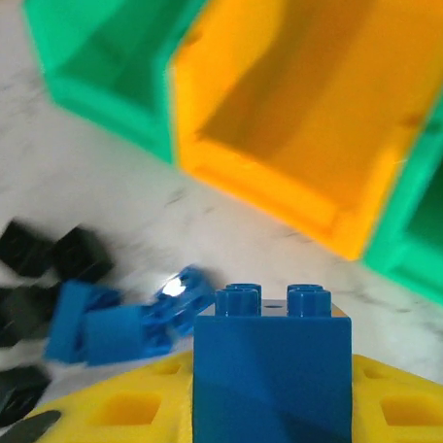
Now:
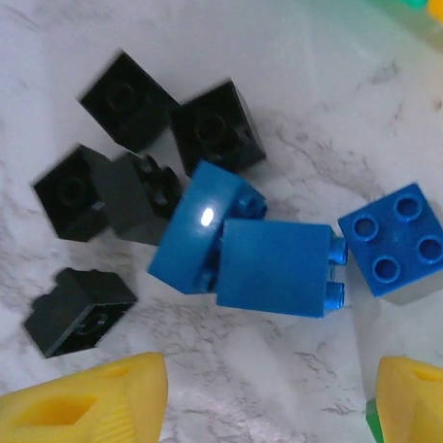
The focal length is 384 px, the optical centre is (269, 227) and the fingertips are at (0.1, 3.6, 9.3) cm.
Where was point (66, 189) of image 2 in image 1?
out of view
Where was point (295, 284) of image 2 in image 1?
[127, 343]
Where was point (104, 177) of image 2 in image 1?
[11, 304]
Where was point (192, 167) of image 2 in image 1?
[65, 284]
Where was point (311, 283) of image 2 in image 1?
[135, 340]
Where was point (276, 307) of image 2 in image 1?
[119, 359]
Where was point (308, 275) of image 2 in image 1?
[132, 336]
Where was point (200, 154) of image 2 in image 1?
[71, 273]
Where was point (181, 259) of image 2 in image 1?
[63, 343]
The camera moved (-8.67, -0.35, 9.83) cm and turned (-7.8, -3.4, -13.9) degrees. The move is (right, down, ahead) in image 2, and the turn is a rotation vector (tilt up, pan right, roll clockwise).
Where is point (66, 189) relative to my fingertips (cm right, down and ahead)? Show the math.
Match in image 1: out of view, so can't triangulate
Depth ≈ 17.2 cm
Right of the camera = (x − centre x) × depth / focal length = (66 − 269) × 17.2 / 384 = -9.1 cm
Down from the camera = (y − centre y) × depth / focal length = (189 − 227) × 17.2 / 384 = -1.7 cm
From the fingertips = (right, down, depth) − fingertips = (-9.1, -1.7, 17.2) − (0.1, 3.6, 9.3) = (-9.2, -5.3, 7.9) cm
Would closing now pinch that exact spot? no
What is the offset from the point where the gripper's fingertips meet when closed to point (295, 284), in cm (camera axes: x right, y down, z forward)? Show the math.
Match in image 1: (127, 343)
Lens distortion: small
Corrected for the turn = (127, 343) rotated by (7.8, 3.4, 13.9) degrees = (139, 254)
Shift in x = 139 − 295 = -156 px
Pixels from centre = 139 − 269 = -130 px
Depth = (focal length × move right − pixels from centre × move ahead) / shift = (384 × (-8.67) − (-130) × 9.83) / (-156) = (-3329.28 − (-1277.9)) / (-156) = -2051.38 / (-156) = 13.1 cm
Right of the camera = (x − centre x) × depth / focal length = (295 − 269) × 13.1 / 384 = 0.9 cm
Down from the camera = (y − centre y) × depth / focal length = (284 − 227) × 13.1 / 384 = 1.9 cm
From the fingertips = (right, down, depth) − fingertips = (0.9, 1.9, 13.1) − (0.1, 3.6, 9.3) = (0.8, -1.7, 3.8) cm
Would closing now pinch that exact spot? no
